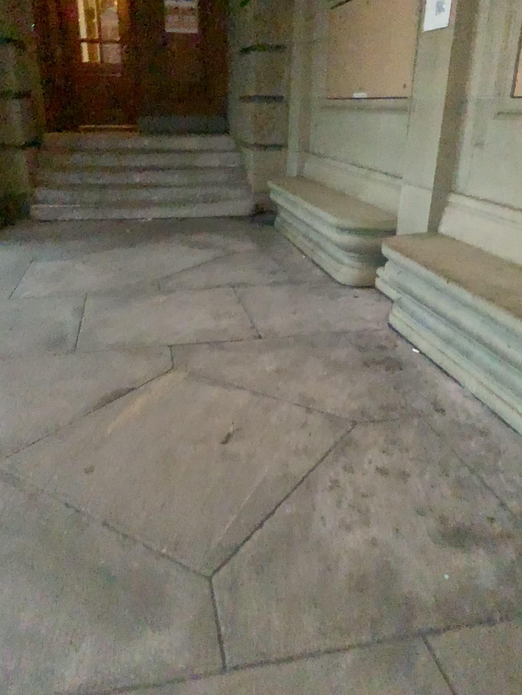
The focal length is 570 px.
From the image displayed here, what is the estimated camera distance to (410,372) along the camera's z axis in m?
2.82

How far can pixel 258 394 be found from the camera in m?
2.61

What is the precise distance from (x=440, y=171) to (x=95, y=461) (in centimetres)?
250

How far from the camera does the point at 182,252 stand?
4961 mm

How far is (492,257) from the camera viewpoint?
2.91 m

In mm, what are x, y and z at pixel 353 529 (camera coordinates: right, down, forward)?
(288, 583, 1766)

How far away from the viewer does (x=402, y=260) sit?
3.07 metres

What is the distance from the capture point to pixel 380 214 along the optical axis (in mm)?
4078

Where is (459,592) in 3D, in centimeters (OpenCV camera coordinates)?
(54, 68, 155)

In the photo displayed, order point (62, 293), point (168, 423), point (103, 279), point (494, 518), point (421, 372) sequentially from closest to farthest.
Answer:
point (494, 518)
point (168, 423)
point (421, 372)
point (62, 293)
point (103, 279)

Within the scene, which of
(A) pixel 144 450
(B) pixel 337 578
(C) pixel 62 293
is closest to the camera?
(B) pixel 337 578

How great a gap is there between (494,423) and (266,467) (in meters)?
0.99

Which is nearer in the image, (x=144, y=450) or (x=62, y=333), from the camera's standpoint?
(x=144, y=450)

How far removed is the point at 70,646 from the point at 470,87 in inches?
125

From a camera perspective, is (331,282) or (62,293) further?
(331,282)

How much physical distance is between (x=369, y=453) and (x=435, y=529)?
0.44 m

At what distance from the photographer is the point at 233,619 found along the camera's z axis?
146 cm

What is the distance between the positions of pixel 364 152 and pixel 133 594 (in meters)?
4.03

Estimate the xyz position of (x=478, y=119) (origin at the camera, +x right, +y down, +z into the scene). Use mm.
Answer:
(1181, -1193, 3105)

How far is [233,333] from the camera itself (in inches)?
128

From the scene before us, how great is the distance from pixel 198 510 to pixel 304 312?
77.1 inches

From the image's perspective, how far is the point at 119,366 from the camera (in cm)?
285

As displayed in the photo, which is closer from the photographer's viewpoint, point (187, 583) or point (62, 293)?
point (187, 583)
